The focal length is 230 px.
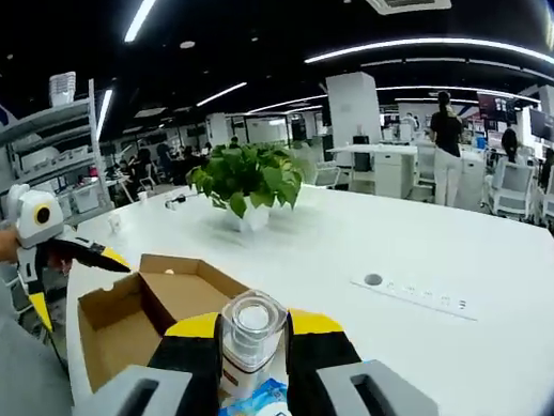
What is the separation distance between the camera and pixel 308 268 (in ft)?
1.666

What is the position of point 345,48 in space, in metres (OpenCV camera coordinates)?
(1.300, -2.810, 3.137)

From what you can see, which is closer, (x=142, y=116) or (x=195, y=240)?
(x=195, y=240)

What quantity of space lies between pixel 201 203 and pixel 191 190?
412mm

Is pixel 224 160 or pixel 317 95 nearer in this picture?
pixel 224 160

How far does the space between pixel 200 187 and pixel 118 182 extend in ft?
17.198

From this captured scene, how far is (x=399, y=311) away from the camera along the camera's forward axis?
1.090ft

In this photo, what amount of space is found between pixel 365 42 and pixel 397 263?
4.011 metres

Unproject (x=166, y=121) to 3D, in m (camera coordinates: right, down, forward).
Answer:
(-3.041, -2.474, 5.448)

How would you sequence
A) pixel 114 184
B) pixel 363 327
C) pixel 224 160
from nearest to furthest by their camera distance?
1. pixel 363 327
2. pixel 224 160
3. pixel 114 184

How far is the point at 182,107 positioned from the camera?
17.613 ft

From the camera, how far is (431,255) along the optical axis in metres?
0.469

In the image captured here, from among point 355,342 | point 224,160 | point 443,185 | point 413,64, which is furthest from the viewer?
point 413,64

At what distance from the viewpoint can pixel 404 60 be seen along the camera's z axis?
354.3 cm

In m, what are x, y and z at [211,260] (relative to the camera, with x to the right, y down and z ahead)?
(-0.178, 0.144, 0.586)

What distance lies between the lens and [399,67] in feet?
13.379

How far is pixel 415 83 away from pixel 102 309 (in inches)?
268.99

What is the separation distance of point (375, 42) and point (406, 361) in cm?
420.3

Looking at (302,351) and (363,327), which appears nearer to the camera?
(302,351)

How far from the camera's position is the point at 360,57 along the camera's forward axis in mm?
3824

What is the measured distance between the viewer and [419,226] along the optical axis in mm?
624

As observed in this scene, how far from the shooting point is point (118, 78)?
2.790 m

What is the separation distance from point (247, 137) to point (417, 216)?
5.463 meters
